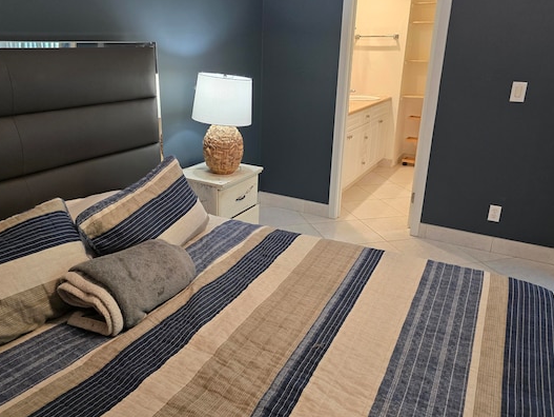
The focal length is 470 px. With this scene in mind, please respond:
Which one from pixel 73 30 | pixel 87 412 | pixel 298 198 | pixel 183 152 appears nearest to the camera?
pixel 87 412

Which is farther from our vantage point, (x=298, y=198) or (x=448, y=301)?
(x=298, y=198)

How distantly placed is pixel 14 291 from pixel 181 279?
0.55 m

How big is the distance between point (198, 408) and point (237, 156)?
1939 mm

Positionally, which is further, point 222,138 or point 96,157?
point 222,138

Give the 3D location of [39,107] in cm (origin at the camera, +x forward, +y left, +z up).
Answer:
(191, 100, 42)

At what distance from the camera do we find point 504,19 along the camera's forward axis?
307cm

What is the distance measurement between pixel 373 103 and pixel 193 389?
13.4ft

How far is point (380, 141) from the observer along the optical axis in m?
5.38

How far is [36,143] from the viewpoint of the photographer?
190 centimetres

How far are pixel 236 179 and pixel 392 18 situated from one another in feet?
11.5

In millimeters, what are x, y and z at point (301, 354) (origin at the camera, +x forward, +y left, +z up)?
(1409, -71, -435)

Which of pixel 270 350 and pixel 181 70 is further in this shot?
pixel 181 70

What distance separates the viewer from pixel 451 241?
12.0ft

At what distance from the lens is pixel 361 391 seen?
4.17ft

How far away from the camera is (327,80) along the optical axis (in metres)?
3.73

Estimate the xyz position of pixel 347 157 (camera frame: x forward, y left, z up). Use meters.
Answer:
(4.36, -0.65, 0.48)

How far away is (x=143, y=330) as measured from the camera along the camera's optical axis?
1495 mm

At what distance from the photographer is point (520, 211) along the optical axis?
337cm

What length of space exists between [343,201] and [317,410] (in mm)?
3372

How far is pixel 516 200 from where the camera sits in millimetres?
3356

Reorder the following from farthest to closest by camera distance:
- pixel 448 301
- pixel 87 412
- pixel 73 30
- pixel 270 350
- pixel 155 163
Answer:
pixel 155 163 → pixel 73 30 → pixel 448 301 → pixel 270 350 → pixel 87 412

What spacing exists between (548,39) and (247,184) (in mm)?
2103
